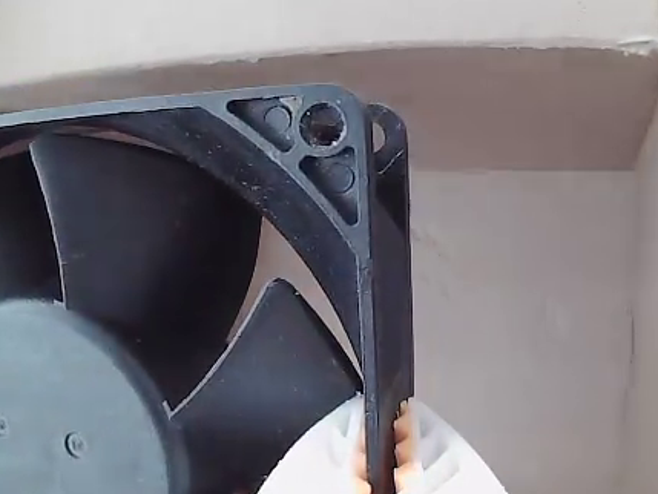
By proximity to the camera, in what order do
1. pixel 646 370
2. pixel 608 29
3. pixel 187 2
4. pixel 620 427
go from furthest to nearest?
pixel 620 427 → pixel 646 370 → pixel 187 2 → pixel 608 29

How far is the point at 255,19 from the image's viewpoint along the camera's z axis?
153 millimetres

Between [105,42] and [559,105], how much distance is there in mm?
94

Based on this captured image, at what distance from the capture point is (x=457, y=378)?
223mm

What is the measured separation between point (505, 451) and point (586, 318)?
0.137 feet

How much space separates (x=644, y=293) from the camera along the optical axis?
19.0 centimetres

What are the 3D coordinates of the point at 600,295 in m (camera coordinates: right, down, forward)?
(0.072, 0.013, 0.216)

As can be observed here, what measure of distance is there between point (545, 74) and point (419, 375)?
0.101 m

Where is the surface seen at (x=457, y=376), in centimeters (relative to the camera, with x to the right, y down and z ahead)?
(3.4, 3.5, 22.3)

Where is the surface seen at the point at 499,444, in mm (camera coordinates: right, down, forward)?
(45, 52, 217)

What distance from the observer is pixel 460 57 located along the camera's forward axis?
14.7 cm

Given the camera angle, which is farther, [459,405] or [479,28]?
[459,405]

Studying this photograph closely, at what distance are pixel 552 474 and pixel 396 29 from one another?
12.8 cm

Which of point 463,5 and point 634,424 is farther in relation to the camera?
point 634,424

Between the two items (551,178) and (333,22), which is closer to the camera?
(333,22)

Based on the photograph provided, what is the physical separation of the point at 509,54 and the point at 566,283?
9.2 cm

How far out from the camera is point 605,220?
8.58 inches

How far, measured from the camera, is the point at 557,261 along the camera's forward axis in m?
0.220

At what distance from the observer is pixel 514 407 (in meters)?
0.218

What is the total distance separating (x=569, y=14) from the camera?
5.39 inches

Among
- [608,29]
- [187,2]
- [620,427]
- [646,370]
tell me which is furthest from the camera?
[620,427]

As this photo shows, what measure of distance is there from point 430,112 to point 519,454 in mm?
96

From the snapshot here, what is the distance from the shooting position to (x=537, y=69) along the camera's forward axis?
14.9cm
